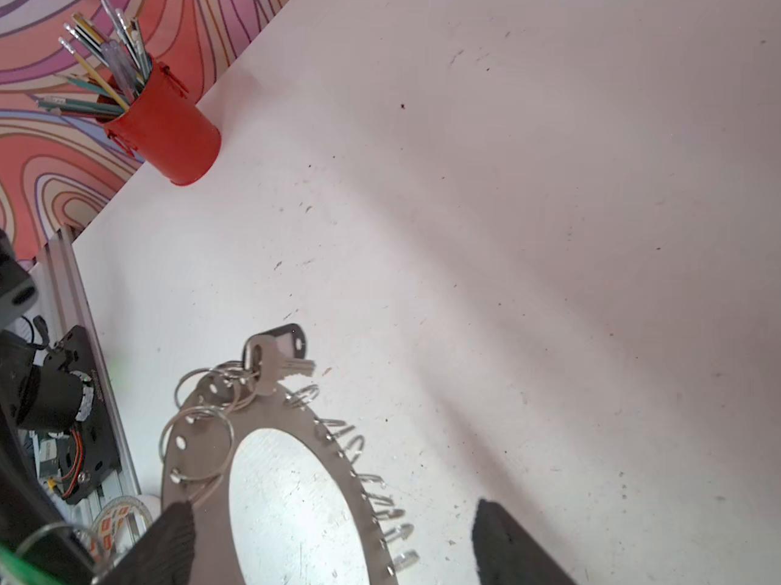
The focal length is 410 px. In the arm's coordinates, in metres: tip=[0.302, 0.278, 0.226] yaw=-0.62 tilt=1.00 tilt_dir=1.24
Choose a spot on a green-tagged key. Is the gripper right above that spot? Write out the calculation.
Green-tagged key: at (44, 581)
Spot straight below the gripper: (463, 523)
Error right in the image ≈ -0.055 m
Error up in the image ≈ -0.010 m
Image right, in the arm's axes = (cos(yaw), sin(yaw)) = (cos(-0.62), sin(-0.62)) = (0.814, -0.581)
Image up, in the arm's axes = (-sin(yaw), cos(yaw)) = (0.581, 0.814)
Move = error right · image right + error up · image up = -0.055 · (0.814, -0.581) + (-0.010) · (0.581, 0.814) = (-0.051, 0.024) m
Target = tip + move = (0.302, 0.278) + (-0.051, 0.024) = (0.251, 0.302) m
Length of the move = √((-0.051)² + 0.024²) = 0.056 m
Lined up (within 0.02 m)? 0.056 ≥ 0.02, so no
